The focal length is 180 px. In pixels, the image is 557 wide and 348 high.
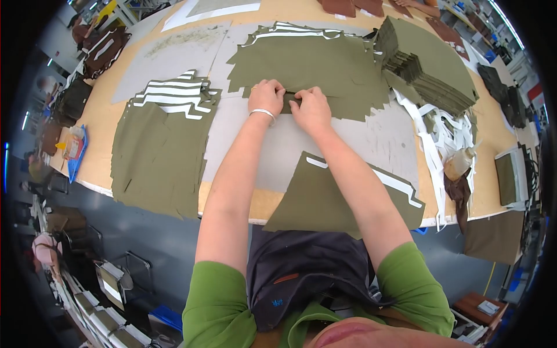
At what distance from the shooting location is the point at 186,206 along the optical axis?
384 millimetres

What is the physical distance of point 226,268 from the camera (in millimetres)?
188

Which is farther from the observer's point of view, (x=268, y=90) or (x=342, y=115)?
(x=342, y=115)

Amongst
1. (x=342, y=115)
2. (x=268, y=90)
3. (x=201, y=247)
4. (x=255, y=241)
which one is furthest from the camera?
(x=255, y=241)

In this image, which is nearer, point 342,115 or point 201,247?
point 201,247

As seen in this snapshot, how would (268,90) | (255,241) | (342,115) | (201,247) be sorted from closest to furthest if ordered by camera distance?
(201,247) < (268,90) < (342,115) < (255,241)

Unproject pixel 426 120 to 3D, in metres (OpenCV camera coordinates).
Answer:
(0.410, -0.140, 0.361)

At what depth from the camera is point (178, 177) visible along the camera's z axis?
1.289 ft

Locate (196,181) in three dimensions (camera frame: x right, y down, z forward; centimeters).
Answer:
(-19.7, 2.4, 39.3)

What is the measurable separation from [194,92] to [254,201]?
0.345 metres

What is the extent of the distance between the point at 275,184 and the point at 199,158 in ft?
0.645

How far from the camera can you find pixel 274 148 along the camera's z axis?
0.402 metres

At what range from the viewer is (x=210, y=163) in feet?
1.325

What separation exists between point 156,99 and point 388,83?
2.233 feet

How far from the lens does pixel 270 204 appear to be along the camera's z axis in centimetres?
37.8

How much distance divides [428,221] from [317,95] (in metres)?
0.423

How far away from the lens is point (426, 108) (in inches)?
14.04

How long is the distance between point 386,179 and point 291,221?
238 mm

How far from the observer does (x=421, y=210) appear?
34.1cm

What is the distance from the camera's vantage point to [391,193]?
0.355 metres

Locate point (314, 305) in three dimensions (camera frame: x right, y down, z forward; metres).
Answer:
(0.050, 0.198, 0.206)

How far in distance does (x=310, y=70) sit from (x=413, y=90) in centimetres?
29.8

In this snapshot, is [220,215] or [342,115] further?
[342,115]
